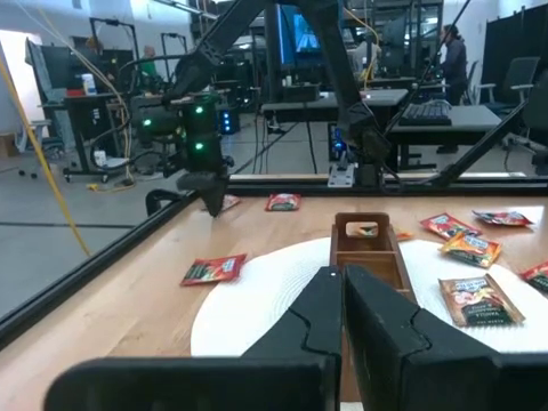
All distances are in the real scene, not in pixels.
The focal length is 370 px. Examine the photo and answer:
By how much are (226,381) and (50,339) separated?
0.42 meters

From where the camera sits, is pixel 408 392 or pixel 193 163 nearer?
pixel 408 392

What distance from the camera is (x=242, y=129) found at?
5.24m

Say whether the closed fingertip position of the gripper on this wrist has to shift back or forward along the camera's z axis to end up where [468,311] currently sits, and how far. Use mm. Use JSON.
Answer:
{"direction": "forward", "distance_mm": 242}

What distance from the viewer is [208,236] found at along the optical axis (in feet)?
1.96

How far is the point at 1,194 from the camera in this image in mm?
4055

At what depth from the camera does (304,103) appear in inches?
48.09

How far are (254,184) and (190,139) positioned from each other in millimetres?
225

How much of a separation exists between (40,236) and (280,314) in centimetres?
302.4

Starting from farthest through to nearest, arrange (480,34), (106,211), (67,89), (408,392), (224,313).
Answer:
(480,34) > (67,89) > (106,211) > (224,313) > (408,392)

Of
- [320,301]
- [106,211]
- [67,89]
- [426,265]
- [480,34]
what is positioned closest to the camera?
[320,301]

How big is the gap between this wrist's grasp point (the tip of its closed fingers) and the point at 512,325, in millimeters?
319

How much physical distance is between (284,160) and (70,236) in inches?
71.16

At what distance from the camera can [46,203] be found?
3.65 m

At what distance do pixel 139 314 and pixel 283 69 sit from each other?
0.99 m

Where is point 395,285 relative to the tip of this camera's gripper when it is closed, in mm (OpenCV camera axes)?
(96, 56, 232)

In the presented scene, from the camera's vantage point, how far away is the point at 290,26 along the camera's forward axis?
1.20 meters

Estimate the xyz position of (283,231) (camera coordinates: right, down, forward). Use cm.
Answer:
(1.7, 4.1, 59.3)

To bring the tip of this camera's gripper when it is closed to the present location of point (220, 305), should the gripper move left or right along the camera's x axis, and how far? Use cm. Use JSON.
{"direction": "left", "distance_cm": 7.7}

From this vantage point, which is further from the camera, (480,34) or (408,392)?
(480,34)

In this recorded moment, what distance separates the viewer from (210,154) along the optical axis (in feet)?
2.08

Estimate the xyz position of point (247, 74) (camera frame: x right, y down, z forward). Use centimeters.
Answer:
(-34.7, -173.8, 497.1)

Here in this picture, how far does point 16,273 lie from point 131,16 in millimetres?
3506

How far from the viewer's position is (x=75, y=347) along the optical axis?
14.42 inches

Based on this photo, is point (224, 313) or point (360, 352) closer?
point (360, 352)

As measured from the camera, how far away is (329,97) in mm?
1272

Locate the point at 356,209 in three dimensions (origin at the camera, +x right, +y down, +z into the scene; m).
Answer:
(0.149, 0.007, 0.655)
